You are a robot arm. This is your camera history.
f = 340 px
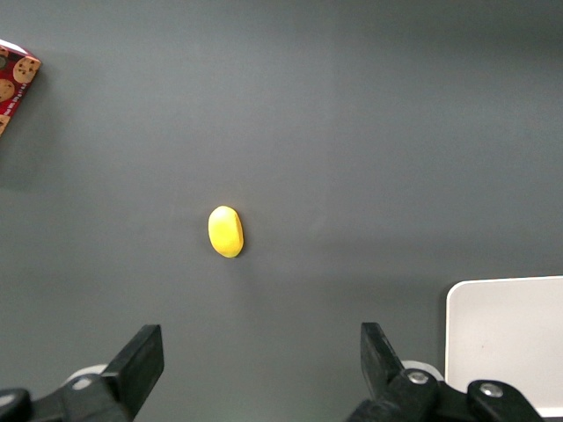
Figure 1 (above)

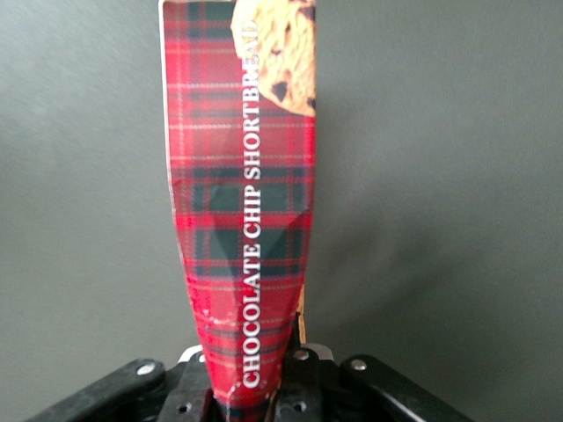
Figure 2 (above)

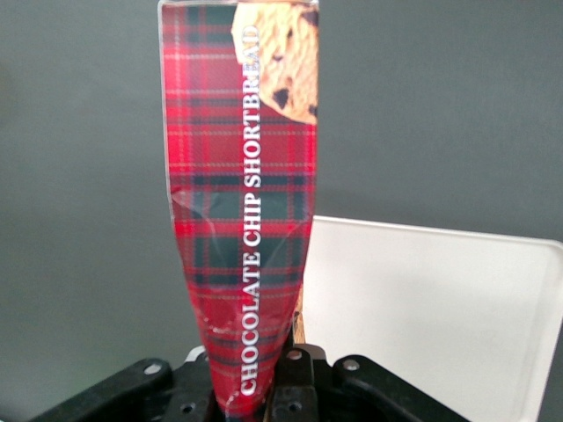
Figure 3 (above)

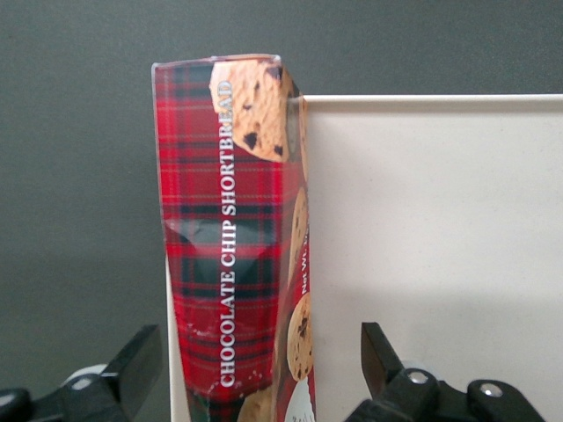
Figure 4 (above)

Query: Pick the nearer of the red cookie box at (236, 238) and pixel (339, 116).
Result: The red cookie box at (236, 238)
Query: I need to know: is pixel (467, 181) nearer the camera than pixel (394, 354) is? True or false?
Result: False
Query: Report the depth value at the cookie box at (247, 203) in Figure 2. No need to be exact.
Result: About 73 millimetres
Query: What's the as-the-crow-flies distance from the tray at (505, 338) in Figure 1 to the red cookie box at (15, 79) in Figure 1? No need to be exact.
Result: About 902 millimetres
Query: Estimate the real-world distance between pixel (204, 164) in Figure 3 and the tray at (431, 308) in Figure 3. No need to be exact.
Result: About 421 millimetres
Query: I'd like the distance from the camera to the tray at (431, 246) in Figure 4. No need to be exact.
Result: About 185 millimetres
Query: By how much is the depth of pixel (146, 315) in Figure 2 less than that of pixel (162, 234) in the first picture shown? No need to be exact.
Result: 368 millimetres
